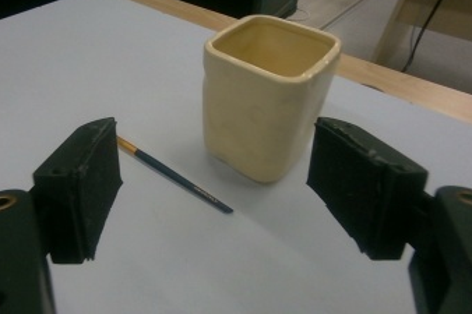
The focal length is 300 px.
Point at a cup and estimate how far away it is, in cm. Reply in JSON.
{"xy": [271, 57], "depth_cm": 27.4}
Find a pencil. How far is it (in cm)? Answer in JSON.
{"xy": [136, 151], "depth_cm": 29.4}
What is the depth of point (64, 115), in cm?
34.3
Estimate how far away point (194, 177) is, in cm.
27.7
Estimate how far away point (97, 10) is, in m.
0.545
